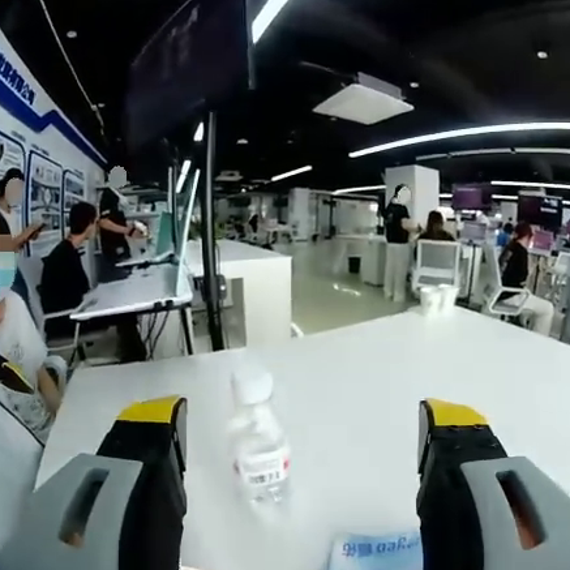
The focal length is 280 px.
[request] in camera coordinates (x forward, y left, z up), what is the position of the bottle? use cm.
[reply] 19.8, 3.2, -13.5
